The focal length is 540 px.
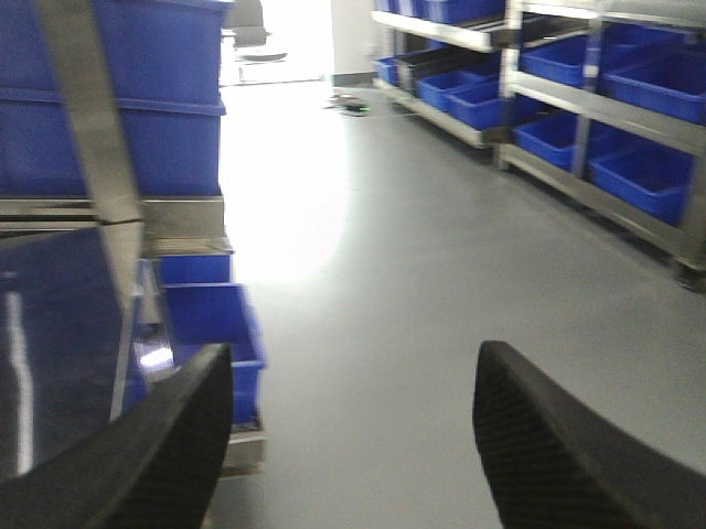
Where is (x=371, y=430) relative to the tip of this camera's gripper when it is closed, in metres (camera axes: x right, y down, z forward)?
(0.050, 0.480, 1.405)

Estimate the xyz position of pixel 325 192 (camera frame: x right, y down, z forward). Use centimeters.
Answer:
(-15.6, -31.6, 312.7)

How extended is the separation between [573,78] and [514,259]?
3.229ft

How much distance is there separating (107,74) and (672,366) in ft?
5.797

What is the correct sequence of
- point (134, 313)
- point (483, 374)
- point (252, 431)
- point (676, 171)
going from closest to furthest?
1. point (483, 374)
2. point (134, 313)
3. point (252, 431)
4. point (676, 171)

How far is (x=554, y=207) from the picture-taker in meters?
2.818

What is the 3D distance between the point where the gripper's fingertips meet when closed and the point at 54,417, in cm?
40.2

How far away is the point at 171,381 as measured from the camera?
0.091 metres

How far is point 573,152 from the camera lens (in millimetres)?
2720

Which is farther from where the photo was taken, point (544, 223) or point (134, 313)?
point (544, 223)

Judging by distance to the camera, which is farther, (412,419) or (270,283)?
(270,283)

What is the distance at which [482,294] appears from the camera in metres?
2.130

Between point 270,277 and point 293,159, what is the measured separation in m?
1.616

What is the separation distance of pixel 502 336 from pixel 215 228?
1.285 m

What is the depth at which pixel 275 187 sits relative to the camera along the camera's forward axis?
3214 millimetres

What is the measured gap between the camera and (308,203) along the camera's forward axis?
299.7 cm

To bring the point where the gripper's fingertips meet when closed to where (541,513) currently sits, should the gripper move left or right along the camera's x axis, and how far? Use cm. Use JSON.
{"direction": "right", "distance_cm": 2.9}

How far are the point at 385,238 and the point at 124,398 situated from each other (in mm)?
2153

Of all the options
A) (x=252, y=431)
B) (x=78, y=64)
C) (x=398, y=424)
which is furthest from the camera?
(x=398, y=424)

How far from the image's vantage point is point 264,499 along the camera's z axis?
1.272 m

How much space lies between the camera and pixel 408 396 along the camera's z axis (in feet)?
5.392

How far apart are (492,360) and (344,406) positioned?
157.1cm

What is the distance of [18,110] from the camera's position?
2.614ft

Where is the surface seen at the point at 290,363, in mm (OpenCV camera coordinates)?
(-193, 359, 1692)

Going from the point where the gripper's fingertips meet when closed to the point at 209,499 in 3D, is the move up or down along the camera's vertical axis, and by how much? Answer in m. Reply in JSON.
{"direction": "down", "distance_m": 0.019}

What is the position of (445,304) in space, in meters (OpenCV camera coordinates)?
(0.349, 0.218, 2.075)

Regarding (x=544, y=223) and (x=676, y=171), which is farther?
(x=544, y=223)
